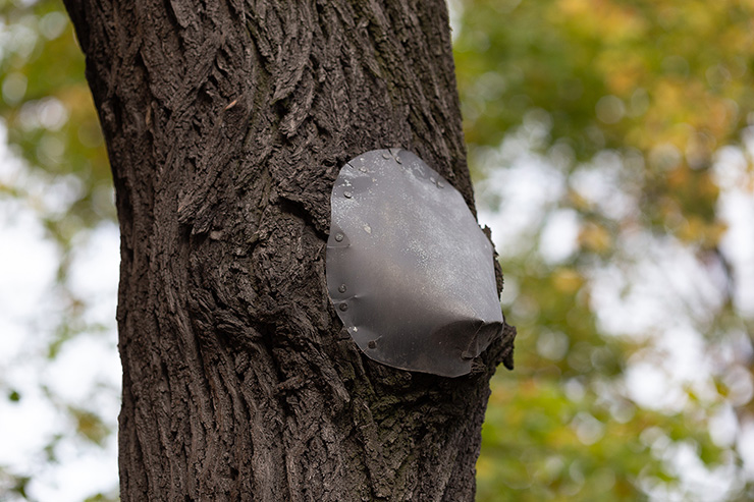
Prompt: How far is the gray metal shield from me, looking through this camera?
Response: Around 1.110 m

Prompt: Pixel <175, 334> is it farther from camera than pixel <444, 73>? Yes or no?
Response: No

Prompt: what is distance of pixel <413, 176> to the camera
Response: Around 1.191 m

